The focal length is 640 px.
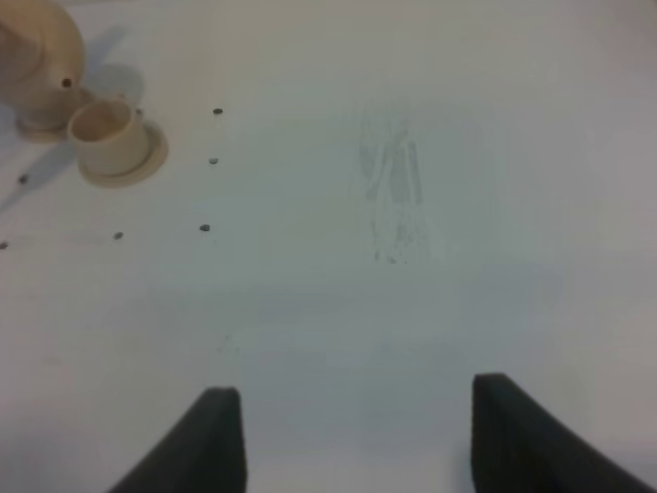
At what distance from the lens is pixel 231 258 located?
47.1 cm

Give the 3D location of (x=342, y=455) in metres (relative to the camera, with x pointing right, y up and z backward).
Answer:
(0.008, -0.121, -0.371)

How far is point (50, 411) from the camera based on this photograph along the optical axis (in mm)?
408

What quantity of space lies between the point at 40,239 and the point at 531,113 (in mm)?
408

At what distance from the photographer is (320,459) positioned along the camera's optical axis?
37.0 centimetres

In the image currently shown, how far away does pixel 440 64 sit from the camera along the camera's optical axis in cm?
58.9

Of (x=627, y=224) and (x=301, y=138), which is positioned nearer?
(x=627, y=224)

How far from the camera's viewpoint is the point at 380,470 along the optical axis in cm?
36.3

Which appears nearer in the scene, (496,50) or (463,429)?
(463,429)

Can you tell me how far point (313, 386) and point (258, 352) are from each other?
0.04 meters

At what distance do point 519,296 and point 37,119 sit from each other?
430 mm

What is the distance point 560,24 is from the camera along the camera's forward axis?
1.996 ft

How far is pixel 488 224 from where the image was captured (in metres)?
0.47

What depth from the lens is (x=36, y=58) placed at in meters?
0.48

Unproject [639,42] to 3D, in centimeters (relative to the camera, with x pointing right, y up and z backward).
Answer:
(27.9, 18.3, -58.0)

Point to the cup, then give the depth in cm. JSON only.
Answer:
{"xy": [100, 129], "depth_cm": 53.8}

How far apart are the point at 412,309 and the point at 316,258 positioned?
0.266ft

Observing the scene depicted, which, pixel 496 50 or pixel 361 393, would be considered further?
pixel 496 50
